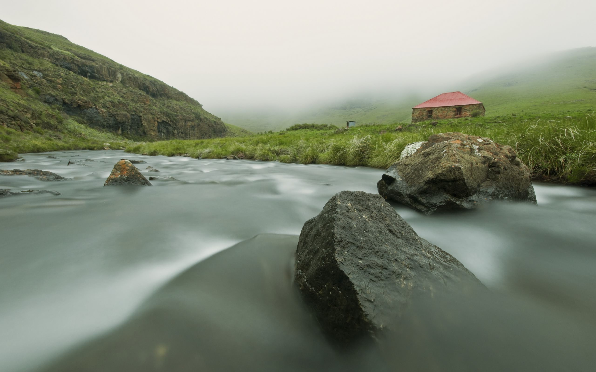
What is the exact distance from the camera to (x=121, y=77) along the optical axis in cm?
6881

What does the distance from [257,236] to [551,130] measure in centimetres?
617

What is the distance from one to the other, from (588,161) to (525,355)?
500cm

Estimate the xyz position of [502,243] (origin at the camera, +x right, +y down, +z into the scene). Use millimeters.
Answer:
(1965, 555, 2291)

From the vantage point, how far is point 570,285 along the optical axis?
164 centimetres

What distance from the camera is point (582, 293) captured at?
1537 millimetres

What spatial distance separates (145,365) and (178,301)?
43cm

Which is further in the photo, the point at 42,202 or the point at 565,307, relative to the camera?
the point at 42,202

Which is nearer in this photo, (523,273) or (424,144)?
(523,273)

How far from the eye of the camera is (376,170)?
22.6 feet

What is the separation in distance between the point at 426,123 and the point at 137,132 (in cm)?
6728

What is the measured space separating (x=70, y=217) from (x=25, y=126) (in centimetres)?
2961

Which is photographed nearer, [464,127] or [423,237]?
[423,237]

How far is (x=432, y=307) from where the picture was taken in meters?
1.24

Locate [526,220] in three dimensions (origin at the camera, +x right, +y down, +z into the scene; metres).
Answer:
(2.62, 0.40, 2.74)

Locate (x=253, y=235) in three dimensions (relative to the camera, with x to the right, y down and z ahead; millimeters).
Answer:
(-468, 519, 2504)

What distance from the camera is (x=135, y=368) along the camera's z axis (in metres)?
1.05

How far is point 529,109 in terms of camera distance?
3634cm

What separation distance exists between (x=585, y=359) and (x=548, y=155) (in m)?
5.24

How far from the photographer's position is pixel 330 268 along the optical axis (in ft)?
4.17

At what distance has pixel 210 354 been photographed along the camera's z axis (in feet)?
3.73

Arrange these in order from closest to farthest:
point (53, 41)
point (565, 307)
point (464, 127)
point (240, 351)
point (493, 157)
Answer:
point (240, 351) → point (565, 307) → point (493, 157) → point (464, 127) → point (53, 41)

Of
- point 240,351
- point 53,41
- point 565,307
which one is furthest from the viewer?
point 53,41
